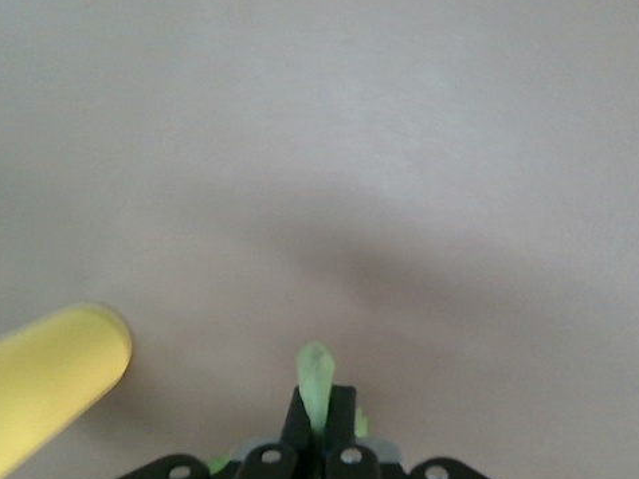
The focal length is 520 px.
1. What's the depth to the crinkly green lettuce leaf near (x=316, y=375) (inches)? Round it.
Approximately 6 in.
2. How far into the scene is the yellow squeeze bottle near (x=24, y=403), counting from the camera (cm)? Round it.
Approximately 28 cm.
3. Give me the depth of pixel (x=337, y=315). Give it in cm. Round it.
About 36 cm from the camera.
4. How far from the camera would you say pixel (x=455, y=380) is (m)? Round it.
It's roughly 0.35 m from the lens.
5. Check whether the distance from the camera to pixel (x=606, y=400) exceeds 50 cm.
no
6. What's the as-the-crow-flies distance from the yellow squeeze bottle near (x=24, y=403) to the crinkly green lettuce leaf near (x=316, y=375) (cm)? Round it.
The distance is about 20 cm.
